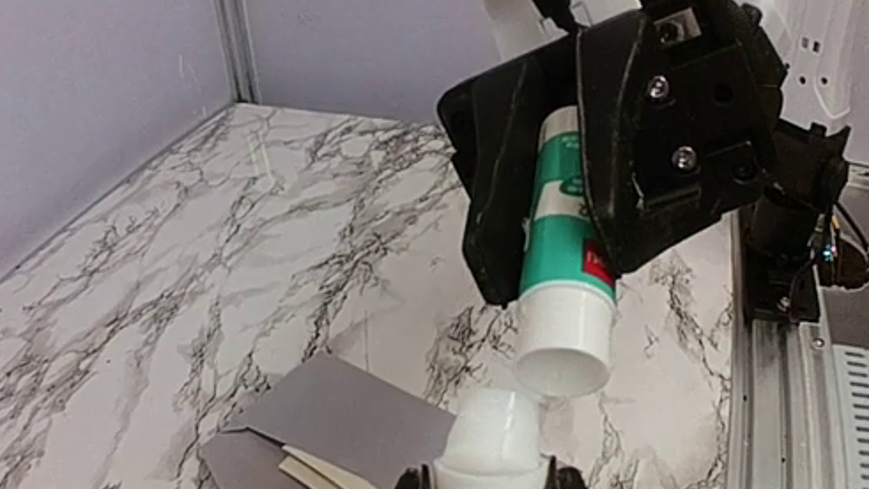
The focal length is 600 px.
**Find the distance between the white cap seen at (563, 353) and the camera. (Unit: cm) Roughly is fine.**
10 cm.

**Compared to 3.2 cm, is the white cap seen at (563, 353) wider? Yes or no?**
No.

